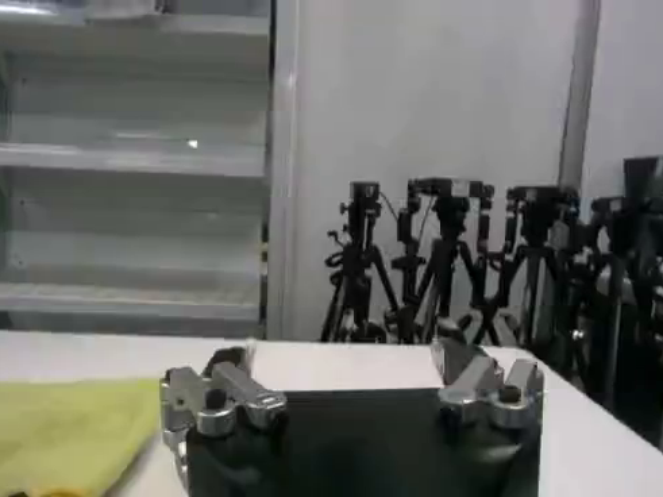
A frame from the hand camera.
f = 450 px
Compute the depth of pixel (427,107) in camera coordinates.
166.5 centimetres.
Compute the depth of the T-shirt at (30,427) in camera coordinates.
39.7 centimetres.
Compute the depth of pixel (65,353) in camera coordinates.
61.9 centimetres.
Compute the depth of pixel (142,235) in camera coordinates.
148.2 centimetres.
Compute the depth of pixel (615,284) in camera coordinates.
125.8 centimetres.
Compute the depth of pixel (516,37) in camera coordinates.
165.7 centimetres.
